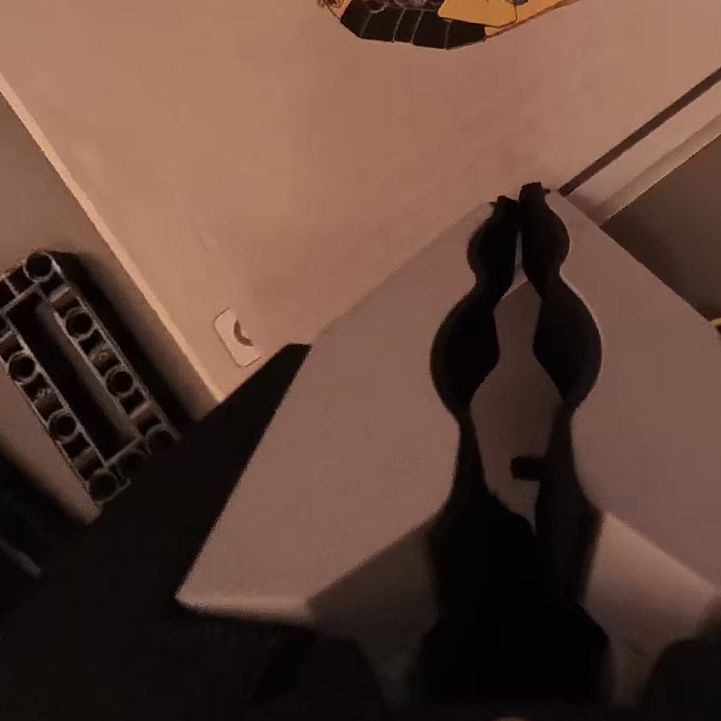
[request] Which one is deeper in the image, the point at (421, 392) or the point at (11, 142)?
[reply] the point at (11, 142)
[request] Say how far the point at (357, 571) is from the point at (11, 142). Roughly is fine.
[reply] approximately 15 cm
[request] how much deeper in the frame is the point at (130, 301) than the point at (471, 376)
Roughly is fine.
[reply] approximately 7 cm
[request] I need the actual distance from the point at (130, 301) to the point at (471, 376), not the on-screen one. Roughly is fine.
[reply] approximately 10 cm
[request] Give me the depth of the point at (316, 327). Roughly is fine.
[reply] approximately 16 cm
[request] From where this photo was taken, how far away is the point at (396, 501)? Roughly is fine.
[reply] approximately 8 cm
